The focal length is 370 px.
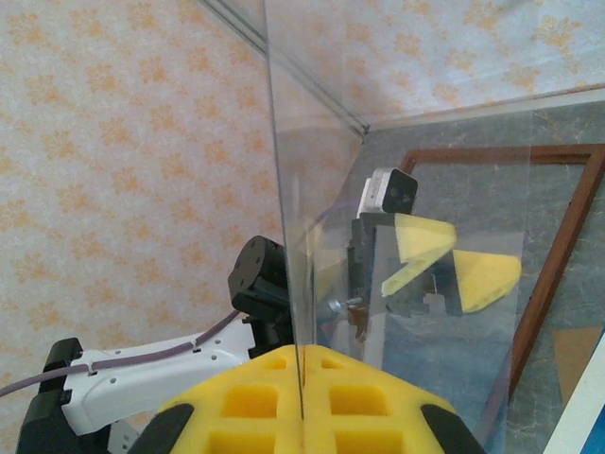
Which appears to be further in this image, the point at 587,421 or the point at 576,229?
the point at 576,229

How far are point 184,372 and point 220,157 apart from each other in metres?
0.520

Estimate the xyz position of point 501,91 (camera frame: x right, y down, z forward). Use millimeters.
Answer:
(327, -222, 614)

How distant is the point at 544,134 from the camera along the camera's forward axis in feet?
1.746

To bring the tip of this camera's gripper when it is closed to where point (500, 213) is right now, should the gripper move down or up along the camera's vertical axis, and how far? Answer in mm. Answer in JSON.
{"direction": "up", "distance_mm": 50}

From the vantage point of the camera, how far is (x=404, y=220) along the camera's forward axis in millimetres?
254

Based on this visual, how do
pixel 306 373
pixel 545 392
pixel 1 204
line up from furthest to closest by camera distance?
1. pixel 1 204
2. pixel 545 392
3. pixel 306 373

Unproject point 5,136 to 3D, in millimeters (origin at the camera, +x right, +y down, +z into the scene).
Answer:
(-500, -144, 607)

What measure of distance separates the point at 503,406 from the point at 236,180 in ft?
2.080

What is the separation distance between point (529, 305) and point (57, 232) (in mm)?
756

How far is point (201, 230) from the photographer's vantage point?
798 mm

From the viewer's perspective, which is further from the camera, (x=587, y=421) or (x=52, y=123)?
(x=52, y=123)

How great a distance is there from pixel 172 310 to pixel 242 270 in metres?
0.502

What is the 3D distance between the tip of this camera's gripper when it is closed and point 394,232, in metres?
0.173

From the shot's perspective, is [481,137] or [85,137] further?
[85,137]

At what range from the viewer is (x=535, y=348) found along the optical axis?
41.5 cm

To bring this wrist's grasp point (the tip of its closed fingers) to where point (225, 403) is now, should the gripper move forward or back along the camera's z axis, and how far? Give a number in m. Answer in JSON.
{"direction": "back", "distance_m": 0.027}

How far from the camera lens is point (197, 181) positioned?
779mm

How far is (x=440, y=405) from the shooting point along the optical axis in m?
0.063

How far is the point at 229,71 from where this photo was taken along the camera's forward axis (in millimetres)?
783

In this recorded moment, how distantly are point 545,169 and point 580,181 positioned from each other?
5.5 centimetres

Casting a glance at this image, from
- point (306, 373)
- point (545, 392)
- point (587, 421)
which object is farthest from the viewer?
point (545, 392)

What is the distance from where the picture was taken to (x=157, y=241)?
29.69 inches

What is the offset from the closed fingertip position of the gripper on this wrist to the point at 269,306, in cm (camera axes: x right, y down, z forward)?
(-3.5, 4.4, 25.8)

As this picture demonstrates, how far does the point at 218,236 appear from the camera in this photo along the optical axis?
2.685ft

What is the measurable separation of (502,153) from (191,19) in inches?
24.91

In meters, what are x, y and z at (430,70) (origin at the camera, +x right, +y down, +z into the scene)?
(0.221, -0.273, 0.654)
